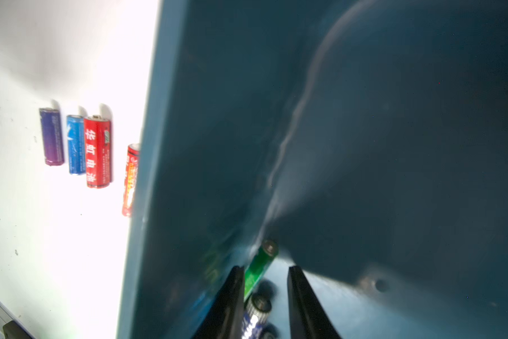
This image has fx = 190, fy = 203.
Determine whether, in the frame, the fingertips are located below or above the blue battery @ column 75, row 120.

below

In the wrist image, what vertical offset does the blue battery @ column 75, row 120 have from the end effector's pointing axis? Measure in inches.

2.2 in up

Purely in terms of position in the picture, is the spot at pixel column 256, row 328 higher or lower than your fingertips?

lower

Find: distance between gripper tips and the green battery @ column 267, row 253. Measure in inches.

0.4 in

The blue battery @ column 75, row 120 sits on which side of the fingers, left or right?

left

